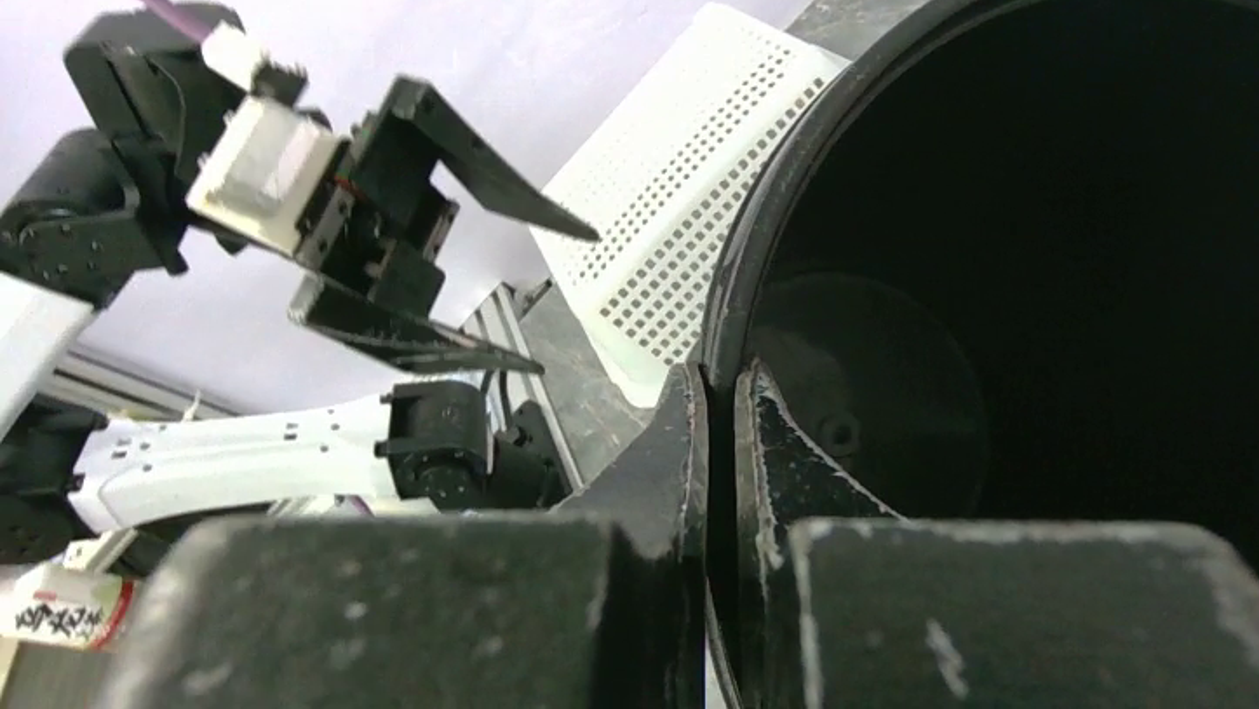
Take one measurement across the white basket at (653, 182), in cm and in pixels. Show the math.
True size ≈ 29.2 cm
Opposite edges: (585, 332), (752, 20)
Size in pixels = √((752 - 585)² + (332 - 20)²) = 354 px
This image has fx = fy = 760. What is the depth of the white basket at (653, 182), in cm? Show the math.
Depth = focal length × true size / size in pixels = 760 × 29.2 / 354 = 62.7 cm
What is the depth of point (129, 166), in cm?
36.0
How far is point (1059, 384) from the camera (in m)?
0.22
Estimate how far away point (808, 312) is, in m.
0.21
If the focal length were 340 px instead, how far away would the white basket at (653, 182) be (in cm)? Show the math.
Depth = focal length × true size / size in pixels = 340 × 29.2 / 354 = 28.0 cm
